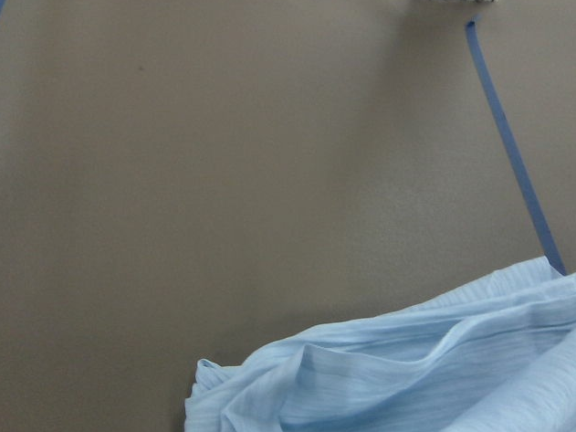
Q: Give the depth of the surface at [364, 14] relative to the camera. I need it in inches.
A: 14.8 in
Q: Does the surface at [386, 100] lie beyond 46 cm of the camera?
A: No
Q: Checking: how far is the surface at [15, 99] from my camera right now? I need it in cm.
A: 30.0 cm
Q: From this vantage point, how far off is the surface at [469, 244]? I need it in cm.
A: 27.8 cm
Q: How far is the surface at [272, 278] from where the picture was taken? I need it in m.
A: 0.256 m
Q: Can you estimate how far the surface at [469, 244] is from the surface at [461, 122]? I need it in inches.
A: 4.1 in
